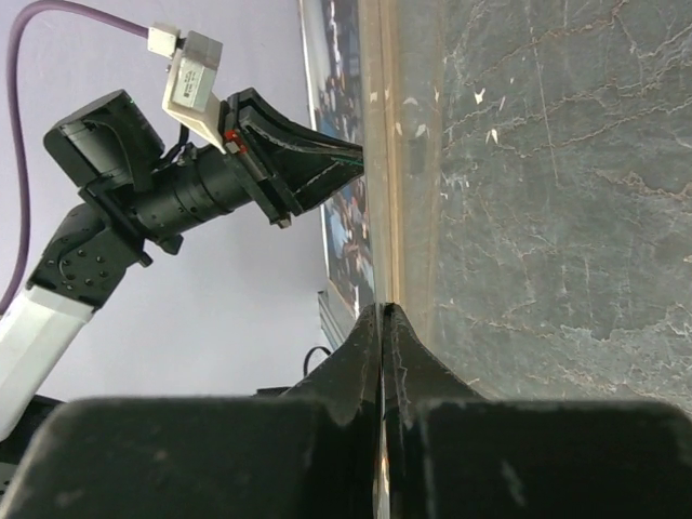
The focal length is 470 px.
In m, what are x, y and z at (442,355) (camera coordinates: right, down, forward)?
(0.076, 0.074, 0.357)

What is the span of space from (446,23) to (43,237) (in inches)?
28.34

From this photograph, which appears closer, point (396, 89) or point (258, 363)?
point (396, 89)

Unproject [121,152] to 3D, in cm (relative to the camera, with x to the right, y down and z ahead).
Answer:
(-17.1, -8.2, 37.5)

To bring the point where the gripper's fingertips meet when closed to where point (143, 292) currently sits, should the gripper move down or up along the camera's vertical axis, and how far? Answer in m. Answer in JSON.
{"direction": "down", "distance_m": 0.039}

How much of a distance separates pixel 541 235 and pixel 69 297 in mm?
384

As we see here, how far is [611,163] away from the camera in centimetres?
16.8

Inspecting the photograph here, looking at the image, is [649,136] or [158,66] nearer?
[649,136]

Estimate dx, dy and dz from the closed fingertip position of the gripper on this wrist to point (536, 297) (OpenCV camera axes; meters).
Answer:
(0.084, 0.002, 0.079)

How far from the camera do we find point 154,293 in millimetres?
832

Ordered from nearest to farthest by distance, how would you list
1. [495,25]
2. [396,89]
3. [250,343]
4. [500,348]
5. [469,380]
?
1. [495,25]
2. [500,348]
3. [469,380]
4. [396,89]
5. [250,343]

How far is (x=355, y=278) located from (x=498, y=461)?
1.780 feet

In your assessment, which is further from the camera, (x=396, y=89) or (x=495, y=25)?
(x=396, y=89)

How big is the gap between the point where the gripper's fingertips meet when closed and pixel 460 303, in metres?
0.179

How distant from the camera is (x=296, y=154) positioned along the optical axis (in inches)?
15.01

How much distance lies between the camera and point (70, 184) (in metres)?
0.741

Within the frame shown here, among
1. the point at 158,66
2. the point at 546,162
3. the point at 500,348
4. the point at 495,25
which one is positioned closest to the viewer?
the point at 546,162

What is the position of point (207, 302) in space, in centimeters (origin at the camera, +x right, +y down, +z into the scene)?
(-24.6, 7.7, 86.2)

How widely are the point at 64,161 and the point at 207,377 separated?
614 millimetres

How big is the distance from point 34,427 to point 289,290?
1.528ft

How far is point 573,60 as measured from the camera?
0.586ft

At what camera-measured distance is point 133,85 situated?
72.0 cm

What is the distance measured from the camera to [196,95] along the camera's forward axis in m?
0.325

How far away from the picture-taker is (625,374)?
0.178 meters

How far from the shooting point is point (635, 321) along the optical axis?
169mm

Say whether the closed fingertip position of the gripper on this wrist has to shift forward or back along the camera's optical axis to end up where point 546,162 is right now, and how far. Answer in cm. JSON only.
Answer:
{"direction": "forward", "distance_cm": 5.5}

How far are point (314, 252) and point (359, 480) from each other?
82.8 centimetres
